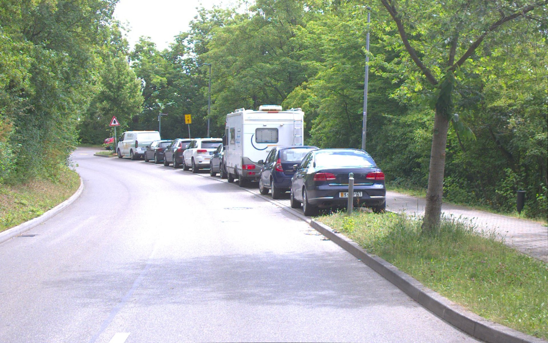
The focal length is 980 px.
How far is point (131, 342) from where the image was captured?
7.91 meters

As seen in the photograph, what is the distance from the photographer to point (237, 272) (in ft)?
40.8

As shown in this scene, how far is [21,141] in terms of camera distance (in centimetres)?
2694

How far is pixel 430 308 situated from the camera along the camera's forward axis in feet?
30.8

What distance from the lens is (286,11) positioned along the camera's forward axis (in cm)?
5948

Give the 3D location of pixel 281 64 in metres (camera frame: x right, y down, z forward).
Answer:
(0.54, -6.16, 58.45)

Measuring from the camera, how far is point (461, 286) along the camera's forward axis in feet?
32.3

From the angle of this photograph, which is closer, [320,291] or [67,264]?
[320,291]

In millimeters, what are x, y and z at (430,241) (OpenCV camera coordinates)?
(2080, 963, 12830)

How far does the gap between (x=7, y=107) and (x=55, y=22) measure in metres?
5.78

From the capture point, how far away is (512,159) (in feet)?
82.9

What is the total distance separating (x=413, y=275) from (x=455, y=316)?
2363 millimetres

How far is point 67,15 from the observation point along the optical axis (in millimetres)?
29255

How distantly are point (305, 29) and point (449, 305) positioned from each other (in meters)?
48.9

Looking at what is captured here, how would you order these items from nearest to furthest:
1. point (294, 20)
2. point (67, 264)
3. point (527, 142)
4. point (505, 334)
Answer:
point (505, 334)
point (67, 264)
point (527, 142)
point (294, 20)

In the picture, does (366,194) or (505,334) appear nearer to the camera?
(505,334)

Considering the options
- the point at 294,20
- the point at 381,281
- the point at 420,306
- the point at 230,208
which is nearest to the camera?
the point at 420,306

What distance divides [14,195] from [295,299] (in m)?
14.5

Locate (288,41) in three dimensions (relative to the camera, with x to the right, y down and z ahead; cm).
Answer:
(99, -780, 6088)

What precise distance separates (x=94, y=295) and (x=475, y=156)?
1753 centimetres

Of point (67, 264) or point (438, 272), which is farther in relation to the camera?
point (67, 264)

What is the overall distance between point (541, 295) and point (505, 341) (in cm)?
119

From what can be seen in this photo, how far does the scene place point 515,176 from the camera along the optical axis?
84.5 ft
